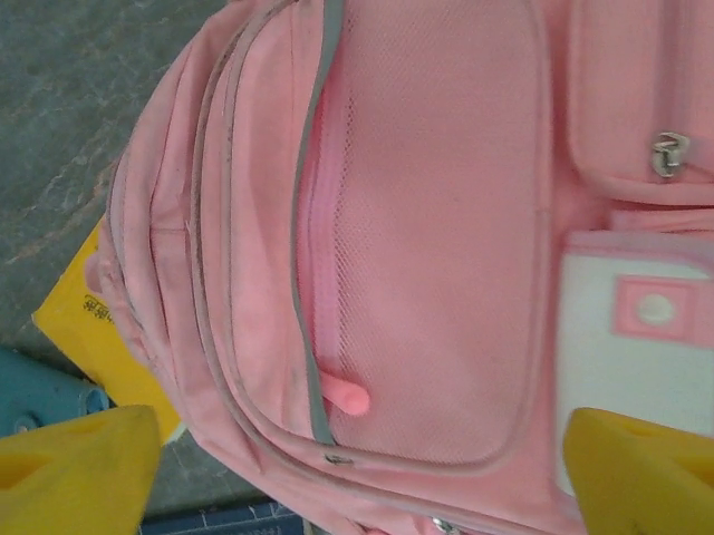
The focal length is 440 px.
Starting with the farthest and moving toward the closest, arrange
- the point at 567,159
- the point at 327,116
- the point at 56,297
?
the point at 56,297 > the point at 327,116 > the point at 567,159

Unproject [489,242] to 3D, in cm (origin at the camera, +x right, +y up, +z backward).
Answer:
(5.3, 0.9, -18.2)

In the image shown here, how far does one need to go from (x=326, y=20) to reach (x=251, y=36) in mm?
42

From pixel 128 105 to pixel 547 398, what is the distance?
1.131ft

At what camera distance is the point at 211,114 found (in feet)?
0.718

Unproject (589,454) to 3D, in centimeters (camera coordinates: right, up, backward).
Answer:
(4.5, -3.8, -8.5)

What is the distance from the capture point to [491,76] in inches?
7.18

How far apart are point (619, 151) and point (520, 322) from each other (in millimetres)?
76

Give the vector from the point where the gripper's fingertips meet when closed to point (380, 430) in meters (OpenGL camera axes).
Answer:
(0.009, -0.042, -0.106)

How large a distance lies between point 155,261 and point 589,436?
21.4cm

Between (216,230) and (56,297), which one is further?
(56,297)

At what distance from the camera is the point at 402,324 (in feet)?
0.646

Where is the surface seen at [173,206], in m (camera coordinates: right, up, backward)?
(-0.100, 0.030, -0.231)

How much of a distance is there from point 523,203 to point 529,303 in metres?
0.041

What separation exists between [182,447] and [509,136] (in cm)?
28.7

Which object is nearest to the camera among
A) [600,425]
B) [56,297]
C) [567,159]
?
[600,425]

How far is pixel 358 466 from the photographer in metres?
0.208

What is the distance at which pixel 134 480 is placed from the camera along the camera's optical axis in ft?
0.279

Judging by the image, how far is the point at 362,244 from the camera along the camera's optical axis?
20.1cm

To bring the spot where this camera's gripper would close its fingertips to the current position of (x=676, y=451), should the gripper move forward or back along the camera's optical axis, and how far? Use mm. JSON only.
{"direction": "back", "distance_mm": 22}

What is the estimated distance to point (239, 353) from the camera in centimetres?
21.9

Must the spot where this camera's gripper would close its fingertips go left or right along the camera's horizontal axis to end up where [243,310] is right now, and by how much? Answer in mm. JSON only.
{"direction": "left", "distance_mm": 59}

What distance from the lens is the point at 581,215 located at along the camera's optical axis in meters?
0.182

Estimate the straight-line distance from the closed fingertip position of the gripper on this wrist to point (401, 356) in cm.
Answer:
10.7

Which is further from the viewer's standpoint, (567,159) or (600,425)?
(567,159)

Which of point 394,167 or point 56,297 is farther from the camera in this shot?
point 56,297

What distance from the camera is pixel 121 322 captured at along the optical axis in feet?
0.788
